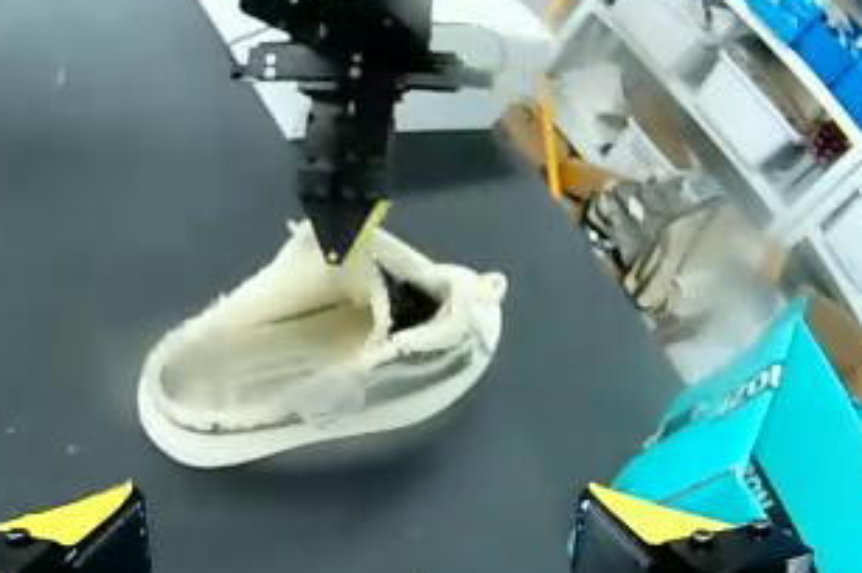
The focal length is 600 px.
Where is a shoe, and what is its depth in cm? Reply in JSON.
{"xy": [318, 352], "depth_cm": 32.7}
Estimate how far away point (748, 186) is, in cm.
197.5
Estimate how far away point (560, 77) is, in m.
2.474
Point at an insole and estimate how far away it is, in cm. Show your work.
Pixel: (248, 366)
Opposite edges: (164, 385), (366, 339)
Span in the image = √((366 - 164)² + (385 - 339)²) = 207 px
Real span ≈ 11.3 cm
Distance = focal length × real span / span in the image = 600 × 11.3 / 207 = 32.8 cm
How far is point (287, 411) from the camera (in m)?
0.309
